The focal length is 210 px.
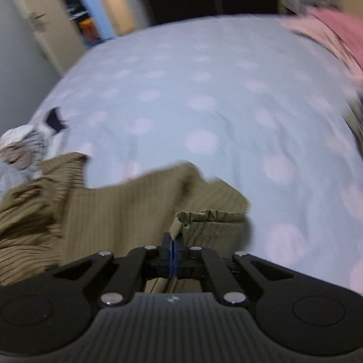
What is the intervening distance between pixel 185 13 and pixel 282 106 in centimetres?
192.5

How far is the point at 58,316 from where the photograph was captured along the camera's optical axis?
0.039 meters

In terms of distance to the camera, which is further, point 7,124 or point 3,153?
point 7,124

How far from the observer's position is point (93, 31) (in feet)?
8.276

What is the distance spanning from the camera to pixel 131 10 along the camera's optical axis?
61.57 inches

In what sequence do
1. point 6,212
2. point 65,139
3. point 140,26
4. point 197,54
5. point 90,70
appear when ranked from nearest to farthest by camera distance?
point 6,212
point 65,139
point 197,54
point 90,70
point 140,26

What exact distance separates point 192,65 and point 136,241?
63.4 centimetres

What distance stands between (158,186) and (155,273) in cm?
27.5

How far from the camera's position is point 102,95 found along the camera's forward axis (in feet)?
2.297

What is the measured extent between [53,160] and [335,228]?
2.084 feet

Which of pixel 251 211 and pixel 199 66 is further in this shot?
pixel 199 66

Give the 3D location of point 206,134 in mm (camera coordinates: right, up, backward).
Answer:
(59, 108, -466)

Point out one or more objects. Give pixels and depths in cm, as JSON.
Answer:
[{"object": "striped garment", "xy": [111, 212], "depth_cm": 35.6}, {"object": "pale blue bed", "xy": [219, 106], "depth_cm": 50.9}]

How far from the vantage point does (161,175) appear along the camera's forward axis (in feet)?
1.202

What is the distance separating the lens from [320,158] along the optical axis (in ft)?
1.194

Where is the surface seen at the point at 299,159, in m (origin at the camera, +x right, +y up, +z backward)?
(0.244, 0.047, -0.376)

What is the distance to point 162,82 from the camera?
64.2 centimetres

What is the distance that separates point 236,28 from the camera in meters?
0.843
